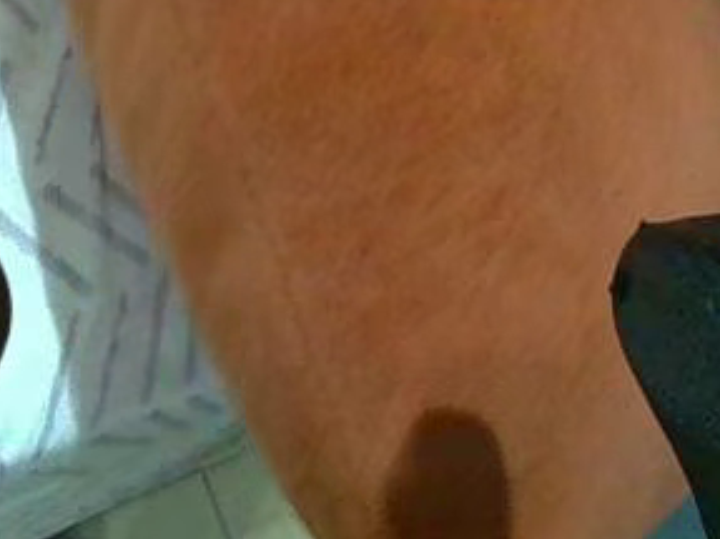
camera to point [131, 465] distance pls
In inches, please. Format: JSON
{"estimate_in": 12.3}

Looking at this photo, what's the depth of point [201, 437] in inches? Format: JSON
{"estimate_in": 12.3}

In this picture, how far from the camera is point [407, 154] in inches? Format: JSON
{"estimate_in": 6.2}

